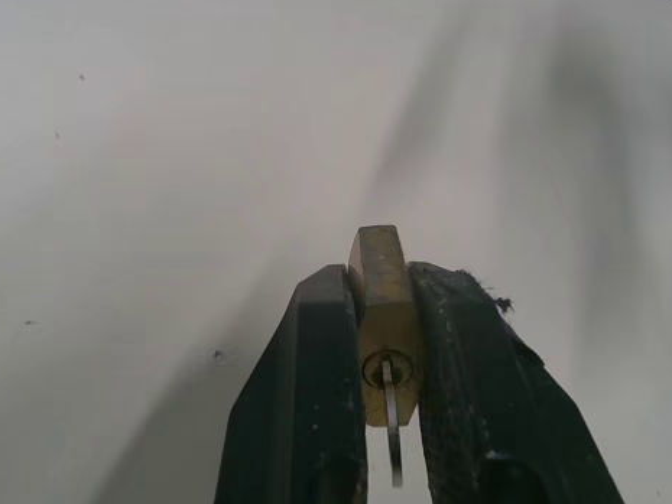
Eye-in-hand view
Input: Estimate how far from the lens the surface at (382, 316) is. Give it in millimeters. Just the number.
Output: 84
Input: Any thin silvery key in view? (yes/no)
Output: Yes
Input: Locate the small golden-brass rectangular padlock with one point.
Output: (382, 315)
